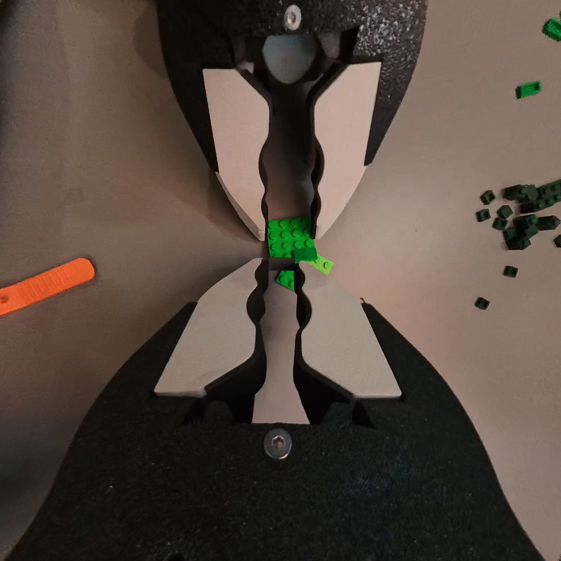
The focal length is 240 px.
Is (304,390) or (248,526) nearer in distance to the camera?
(248,526)

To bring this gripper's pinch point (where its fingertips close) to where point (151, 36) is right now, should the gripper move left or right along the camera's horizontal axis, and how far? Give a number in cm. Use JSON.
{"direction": "left", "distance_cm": 8.2}

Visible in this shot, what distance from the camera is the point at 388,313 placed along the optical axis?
0.187m

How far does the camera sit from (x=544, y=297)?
0.651ft

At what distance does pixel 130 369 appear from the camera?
68mm

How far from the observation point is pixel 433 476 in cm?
4.5

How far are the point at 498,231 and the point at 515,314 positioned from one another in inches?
2.84

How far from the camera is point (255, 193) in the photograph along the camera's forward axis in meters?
0.131

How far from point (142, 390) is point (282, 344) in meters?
0.127

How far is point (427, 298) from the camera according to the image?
189mm

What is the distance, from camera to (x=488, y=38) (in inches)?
6.63

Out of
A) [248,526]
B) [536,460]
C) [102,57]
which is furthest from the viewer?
[536,460]

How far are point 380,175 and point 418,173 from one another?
0.030m

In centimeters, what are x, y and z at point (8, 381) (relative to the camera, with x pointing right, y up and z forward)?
(-18.9, -7.0, 16.4)

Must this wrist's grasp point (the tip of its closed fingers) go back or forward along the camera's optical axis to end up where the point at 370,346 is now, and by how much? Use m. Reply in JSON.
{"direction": "back", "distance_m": 0.067}

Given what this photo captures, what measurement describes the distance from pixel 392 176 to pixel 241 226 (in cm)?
11.8

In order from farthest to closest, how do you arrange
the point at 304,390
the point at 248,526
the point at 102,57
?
1. the point at 102,57
2. the point at 304,390
3. the point at 248,526

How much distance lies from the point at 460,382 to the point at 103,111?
33.5 centimetres

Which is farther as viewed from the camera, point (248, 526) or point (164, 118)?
point (164, 118)

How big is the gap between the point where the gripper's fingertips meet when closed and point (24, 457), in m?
0.233

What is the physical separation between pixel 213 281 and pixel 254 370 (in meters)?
0.112

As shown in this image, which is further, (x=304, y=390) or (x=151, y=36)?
(x=151, y=36)

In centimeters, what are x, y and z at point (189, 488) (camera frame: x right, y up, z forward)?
(-1.7, -3.8, 4.3)

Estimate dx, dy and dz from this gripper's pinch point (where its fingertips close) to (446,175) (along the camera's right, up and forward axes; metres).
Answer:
(0.126, 0.070, 0.035)

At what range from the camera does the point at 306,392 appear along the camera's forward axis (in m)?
0.074

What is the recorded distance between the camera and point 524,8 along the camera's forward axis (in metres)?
0.168

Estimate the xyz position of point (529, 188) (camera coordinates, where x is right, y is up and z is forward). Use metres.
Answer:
(0.186, 0.068, 0.176)
